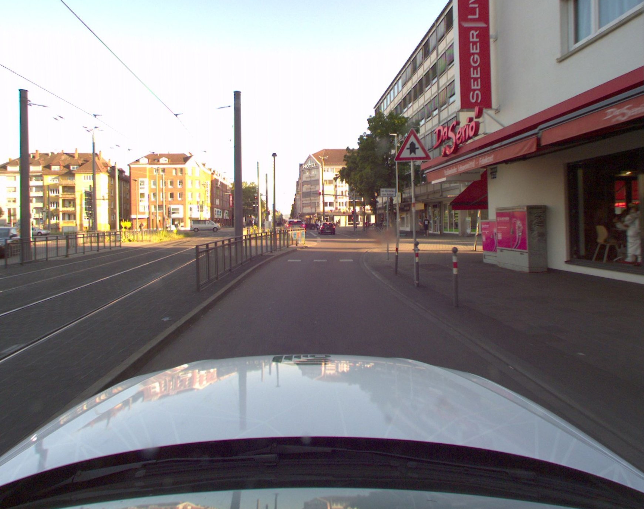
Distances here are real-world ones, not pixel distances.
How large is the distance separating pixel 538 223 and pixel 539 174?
131 cm

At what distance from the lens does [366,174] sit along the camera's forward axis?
102ft

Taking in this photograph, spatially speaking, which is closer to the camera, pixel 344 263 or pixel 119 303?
pixel 119 303

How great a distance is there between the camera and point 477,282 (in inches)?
340

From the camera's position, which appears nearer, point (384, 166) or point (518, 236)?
point (518, 236)

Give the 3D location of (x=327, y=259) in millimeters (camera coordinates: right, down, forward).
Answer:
(160, 162, 14426)

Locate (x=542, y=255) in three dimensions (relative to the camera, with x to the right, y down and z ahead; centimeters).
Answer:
(565, -2, 976)

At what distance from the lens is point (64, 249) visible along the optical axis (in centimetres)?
1448

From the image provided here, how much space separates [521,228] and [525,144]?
4.24m

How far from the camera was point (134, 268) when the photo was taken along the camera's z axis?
11.6 meters

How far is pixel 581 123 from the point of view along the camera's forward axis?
197 inches

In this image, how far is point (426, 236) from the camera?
32214mm

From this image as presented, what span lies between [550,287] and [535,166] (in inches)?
148

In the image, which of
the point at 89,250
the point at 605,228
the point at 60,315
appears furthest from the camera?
the point at 89,250

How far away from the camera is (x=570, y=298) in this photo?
22.5ft

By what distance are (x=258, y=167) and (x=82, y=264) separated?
18.6 m

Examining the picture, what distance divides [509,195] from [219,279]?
8.84 m

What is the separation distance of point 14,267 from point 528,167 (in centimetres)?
1676

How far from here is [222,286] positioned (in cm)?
798

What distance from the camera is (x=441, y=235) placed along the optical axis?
33.1m

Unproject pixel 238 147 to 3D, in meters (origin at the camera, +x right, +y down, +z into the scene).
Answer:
(-3.31, -4.12, 13.47)

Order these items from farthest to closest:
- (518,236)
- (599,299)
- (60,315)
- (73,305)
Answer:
(518,236) → (599,299) → (73,305) → (60,315)

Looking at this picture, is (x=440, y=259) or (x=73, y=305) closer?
(x=73, y=305)
